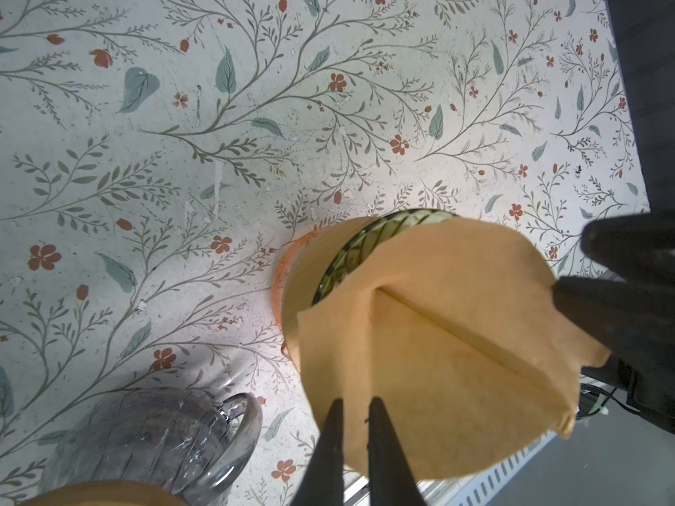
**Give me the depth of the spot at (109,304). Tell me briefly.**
I'd estimate 20.7 cm.

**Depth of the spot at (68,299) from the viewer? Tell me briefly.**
It's roughly 20.1 cm from the lens.

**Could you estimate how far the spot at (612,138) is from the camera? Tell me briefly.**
36.4 cm.

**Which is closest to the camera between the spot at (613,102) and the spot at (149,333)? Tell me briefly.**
The spot at (149,333) is in front.

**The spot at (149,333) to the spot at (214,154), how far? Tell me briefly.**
Best guess: 13.3 cm.

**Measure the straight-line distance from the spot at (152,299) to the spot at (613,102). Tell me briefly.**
~57.7 cm

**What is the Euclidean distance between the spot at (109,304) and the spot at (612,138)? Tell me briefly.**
It's about 58.5 cm.

